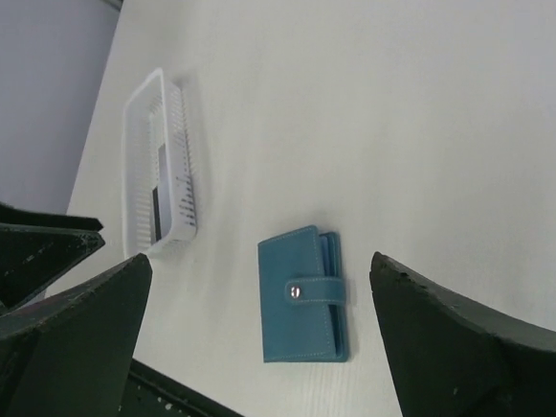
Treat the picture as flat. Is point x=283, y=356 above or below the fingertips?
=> Below.
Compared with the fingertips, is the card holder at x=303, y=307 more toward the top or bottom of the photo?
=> Bottom.
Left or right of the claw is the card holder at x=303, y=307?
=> Right.
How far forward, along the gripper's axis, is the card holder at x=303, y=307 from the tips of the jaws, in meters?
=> ~0.054 m.
